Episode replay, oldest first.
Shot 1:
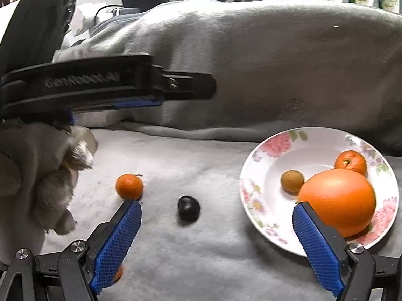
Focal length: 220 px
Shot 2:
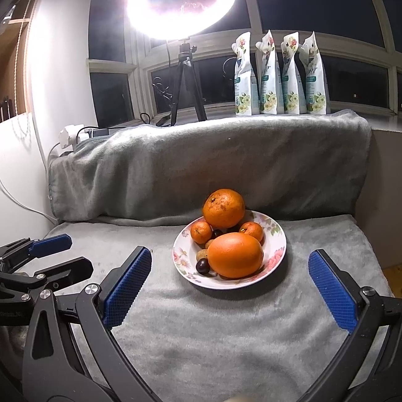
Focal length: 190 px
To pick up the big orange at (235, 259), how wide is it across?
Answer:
approximately 7.3 cm
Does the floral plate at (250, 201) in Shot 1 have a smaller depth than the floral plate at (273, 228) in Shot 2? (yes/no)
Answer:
yes
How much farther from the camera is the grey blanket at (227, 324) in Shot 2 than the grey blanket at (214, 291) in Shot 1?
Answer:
3.7 cm
